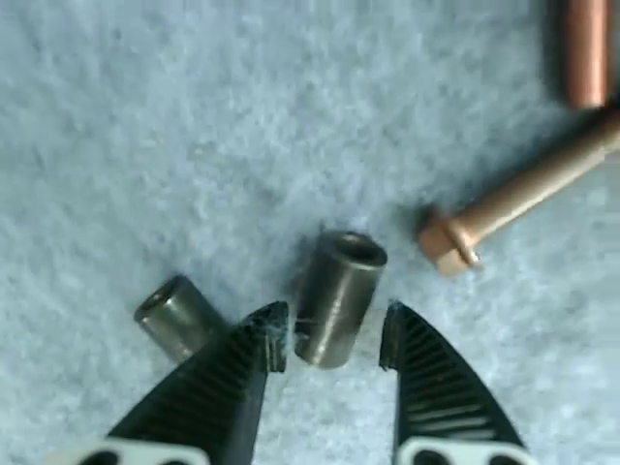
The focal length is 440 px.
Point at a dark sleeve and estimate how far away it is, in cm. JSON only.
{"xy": [339, 291], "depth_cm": 10.7}
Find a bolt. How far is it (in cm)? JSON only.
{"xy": [514, 200], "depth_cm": 10.2}
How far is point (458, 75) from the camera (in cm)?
10.0
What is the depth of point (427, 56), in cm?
9.9
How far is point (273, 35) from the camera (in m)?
0.098
